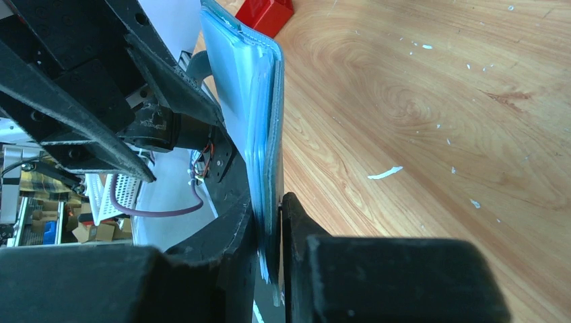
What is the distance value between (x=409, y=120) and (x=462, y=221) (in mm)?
85

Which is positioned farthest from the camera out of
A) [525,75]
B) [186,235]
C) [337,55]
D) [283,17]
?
[186,235]

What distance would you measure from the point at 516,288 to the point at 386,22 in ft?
0.737

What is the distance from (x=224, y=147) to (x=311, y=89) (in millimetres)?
195

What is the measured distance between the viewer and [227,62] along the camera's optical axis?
0.158 metres

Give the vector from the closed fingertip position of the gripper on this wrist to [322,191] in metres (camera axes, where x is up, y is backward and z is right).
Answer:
(-0.015, -0.150, 0.048)

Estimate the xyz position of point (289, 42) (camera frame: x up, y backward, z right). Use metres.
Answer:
(0.151, -0.372, 0.009)

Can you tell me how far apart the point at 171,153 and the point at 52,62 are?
21.09 inches

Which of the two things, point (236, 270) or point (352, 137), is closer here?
point (236, 270)

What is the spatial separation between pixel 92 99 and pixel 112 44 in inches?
1.56

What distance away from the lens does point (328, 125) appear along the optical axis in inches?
11.96

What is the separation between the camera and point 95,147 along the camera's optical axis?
0.173m

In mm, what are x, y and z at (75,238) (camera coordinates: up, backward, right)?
(-1025, -3723, -2692)

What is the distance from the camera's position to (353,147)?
0.900 feet

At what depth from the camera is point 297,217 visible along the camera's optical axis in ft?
0.343

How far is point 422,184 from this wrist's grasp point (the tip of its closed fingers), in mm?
133

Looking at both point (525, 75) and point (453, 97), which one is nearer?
point (525, 75)

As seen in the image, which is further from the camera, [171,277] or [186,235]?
[186,235]

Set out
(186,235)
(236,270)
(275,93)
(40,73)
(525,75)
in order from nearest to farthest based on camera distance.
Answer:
(236,270), (275,93), (40,73), (525,75), (186,235)

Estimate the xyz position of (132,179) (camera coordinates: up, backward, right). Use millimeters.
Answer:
(-59, -865, -450)

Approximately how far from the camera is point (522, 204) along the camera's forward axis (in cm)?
17.1

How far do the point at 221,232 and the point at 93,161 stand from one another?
142 millimetres

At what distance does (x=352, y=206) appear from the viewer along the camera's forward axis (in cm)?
26.8

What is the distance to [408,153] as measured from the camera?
0.758ft

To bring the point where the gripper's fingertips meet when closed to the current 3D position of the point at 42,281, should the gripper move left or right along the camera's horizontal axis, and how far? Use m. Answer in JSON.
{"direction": "left", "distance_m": 0.021}

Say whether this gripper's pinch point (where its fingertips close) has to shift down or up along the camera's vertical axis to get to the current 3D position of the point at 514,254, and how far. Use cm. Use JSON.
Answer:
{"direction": "down", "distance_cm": 3.9}

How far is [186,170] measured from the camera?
605mm
